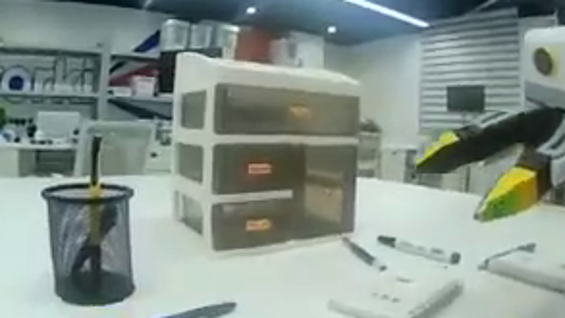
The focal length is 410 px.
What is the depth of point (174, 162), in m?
0.584
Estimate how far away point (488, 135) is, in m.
0.323
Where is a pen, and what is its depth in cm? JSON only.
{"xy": [438, 255], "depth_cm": 48.4}
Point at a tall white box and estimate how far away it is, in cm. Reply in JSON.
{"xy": [263, 135], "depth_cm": 49.3}
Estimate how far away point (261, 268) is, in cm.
44.2
